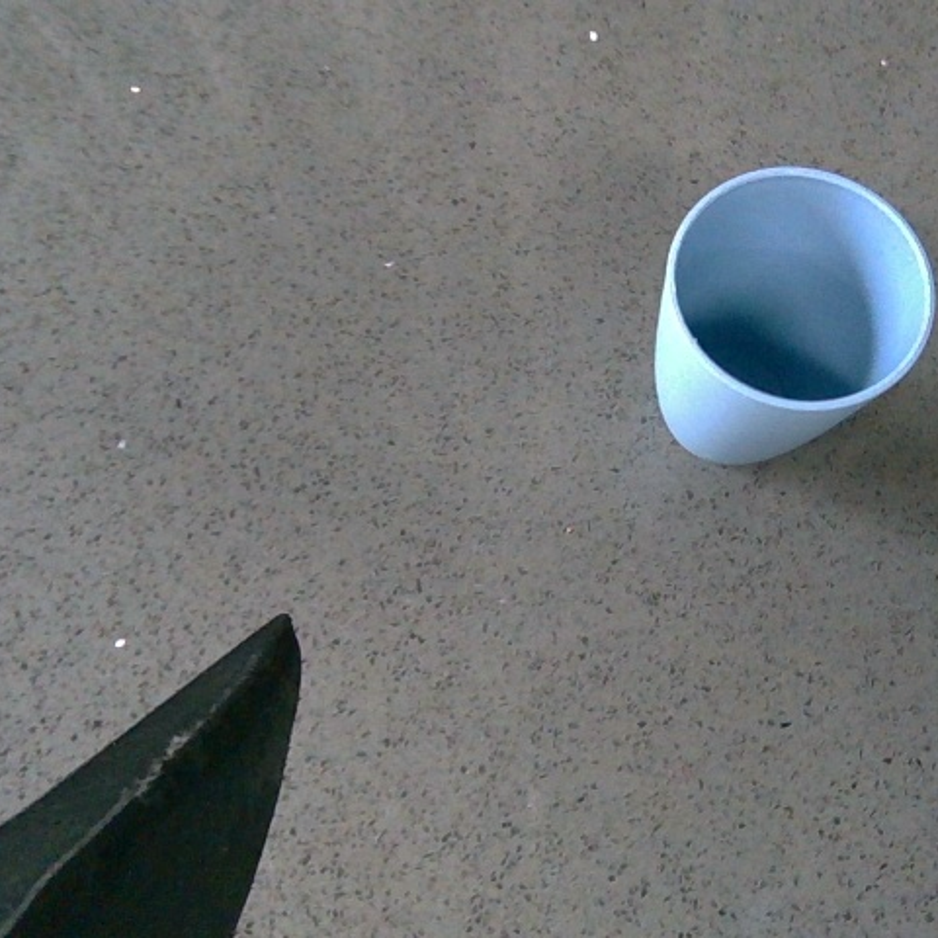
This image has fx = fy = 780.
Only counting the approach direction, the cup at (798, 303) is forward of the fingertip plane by 8.1 in.
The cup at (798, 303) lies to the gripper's right.
